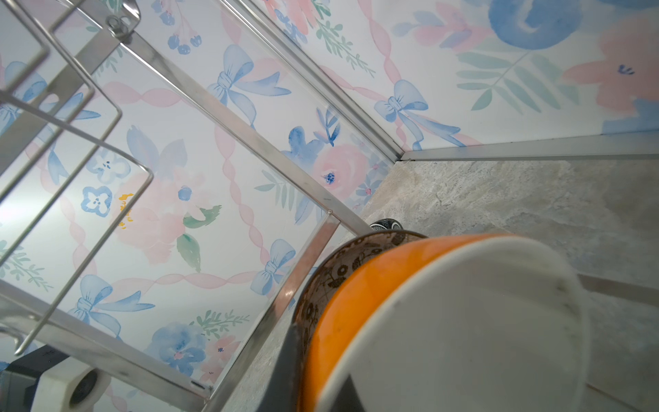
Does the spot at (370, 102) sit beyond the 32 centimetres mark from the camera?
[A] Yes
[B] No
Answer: A
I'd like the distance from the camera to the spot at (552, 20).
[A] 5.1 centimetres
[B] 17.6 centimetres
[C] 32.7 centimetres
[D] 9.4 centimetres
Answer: B
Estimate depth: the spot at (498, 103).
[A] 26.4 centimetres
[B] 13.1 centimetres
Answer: A
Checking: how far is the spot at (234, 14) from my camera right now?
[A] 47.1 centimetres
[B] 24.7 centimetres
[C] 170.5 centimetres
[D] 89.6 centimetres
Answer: A
